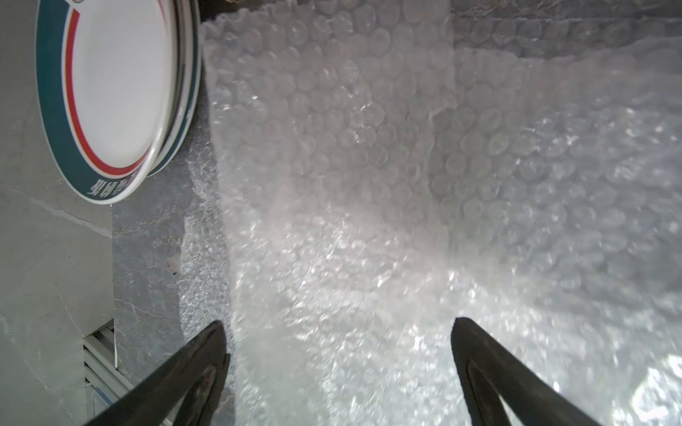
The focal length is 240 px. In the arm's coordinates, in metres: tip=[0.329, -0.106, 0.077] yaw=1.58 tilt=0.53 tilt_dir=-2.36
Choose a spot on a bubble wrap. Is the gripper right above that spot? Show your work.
Bubble wrap: pixel (448, 163)
Going straight down, the gripper lands at: (375, 282)
Error right in the picture ≈ 0.040 m
Error up in the picture ≈ 0.068 m
Picture right, in the arm's axes = (cos(yaw), sin(yaw)) = (cos(1.58), sin(1.58)) = (-0.009, 1.000)
Picture up, in the arm's axes = (-sin(yaw), cos(yaw)) = (-1.000, -0.009)
Move = error right * picture right + error up * picture up = 0.040 * (-0.009, 1.000) + 0.068 * (-1.000, -0.009) = (-0.068, 0.039) m
Target = tip + move = (0.329, -0.106) + (-0.068, 0.039) = (0.261, -0.067) m
Length of the move = sqrt((-0.068)^2 + 0.039^2) = 0.078 m
Lined up (within 0.02 m)? 0.078 >= 0.02, so no
